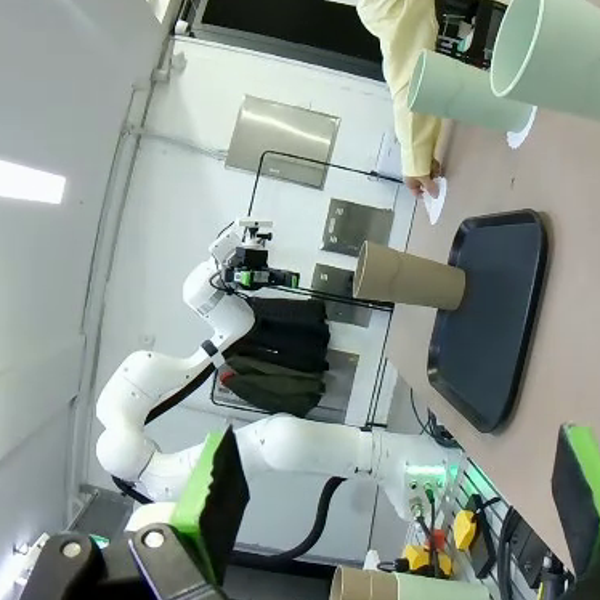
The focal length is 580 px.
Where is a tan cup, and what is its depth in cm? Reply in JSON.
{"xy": [389, 275], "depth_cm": 83.0}
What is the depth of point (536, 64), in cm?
33.4
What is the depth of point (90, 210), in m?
3.68
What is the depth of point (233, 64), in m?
4.32
